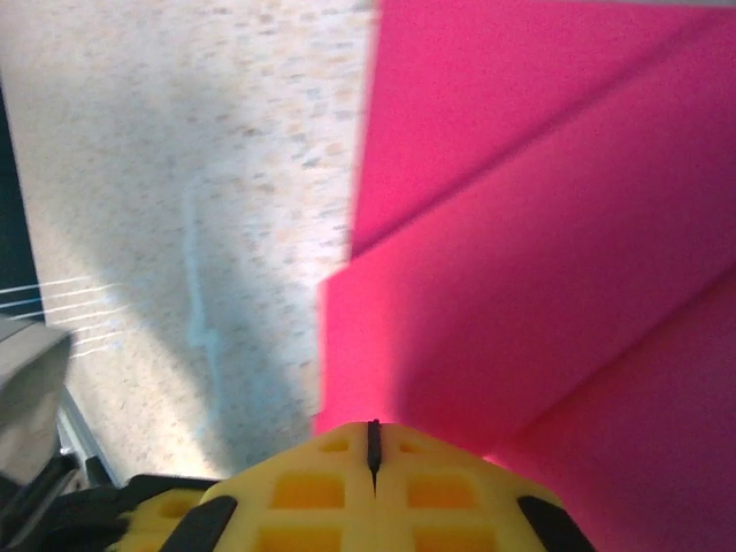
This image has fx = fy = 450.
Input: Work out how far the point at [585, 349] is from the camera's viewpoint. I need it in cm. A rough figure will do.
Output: About 8 cm.
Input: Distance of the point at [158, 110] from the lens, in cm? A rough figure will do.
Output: About 18 cm.
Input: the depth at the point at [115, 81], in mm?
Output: About 211 mm.
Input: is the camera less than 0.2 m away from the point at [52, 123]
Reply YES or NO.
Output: NO.
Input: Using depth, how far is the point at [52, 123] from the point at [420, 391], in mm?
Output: About 347 mm.
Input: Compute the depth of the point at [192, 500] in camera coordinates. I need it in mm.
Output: About 145 mm.
